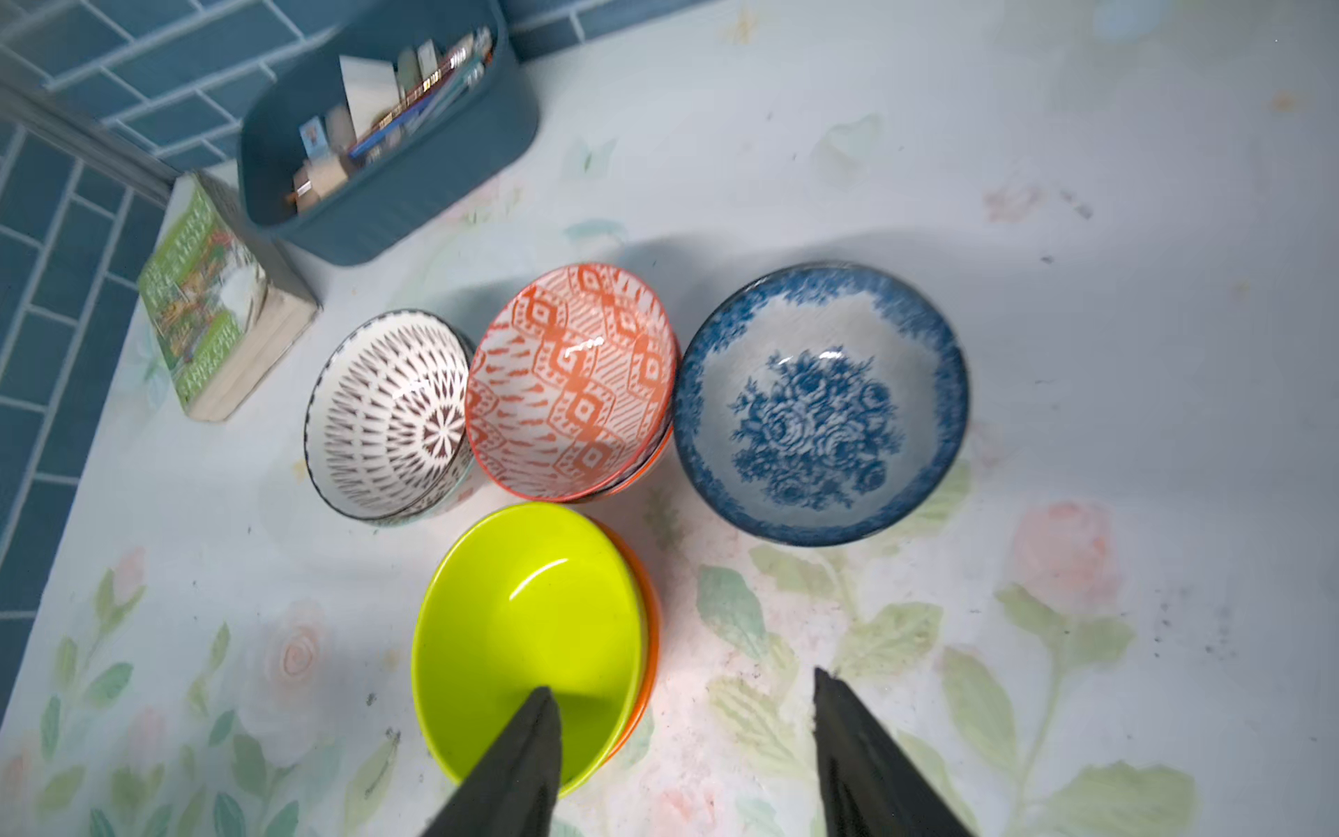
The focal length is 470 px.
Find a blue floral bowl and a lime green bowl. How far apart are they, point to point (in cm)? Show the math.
Blue floral bowl: at (820, 393), depth ~ 24.6 cm
Lime green bowl: at (532, 614), depth ~ 25.6 cm
Difference in the image plane ~ 19.0 cm
Depth difference = 25.6 - 24.6 = 1.0 cm
Total distance = sqrt(difference in the image plane**2 + depth difference**2) = sqrt(19.0**2 + 1.0**2) = 19.0 cm
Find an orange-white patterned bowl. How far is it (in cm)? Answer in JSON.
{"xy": [574, 367], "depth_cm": 28.8}
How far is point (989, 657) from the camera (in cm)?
22.2
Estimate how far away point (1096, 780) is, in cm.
20.0
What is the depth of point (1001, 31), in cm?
30.7
